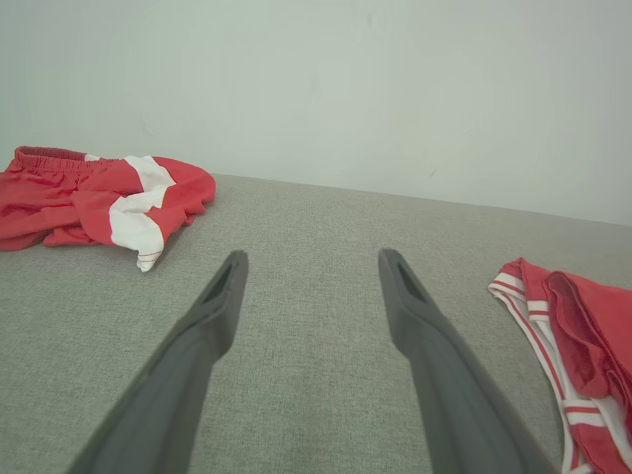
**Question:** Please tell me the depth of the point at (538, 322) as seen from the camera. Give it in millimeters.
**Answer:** Somewhere near 256 mm.

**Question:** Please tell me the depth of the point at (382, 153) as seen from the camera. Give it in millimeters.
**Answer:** Somewhere near 657 mm.

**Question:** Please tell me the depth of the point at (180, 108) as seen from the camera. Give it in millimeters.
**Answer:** Somewhere near 613 mm.

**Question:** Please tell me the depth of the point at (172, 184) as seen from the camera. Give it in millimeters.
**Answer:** Somewhere near 376 mm.

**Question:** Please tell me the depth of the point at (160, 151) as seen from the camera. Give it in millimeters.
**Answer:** Somewhere near 649 mm.

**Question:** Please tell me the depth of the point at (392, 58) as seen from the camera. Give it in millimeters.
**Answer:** Somewhere near 578 mm.

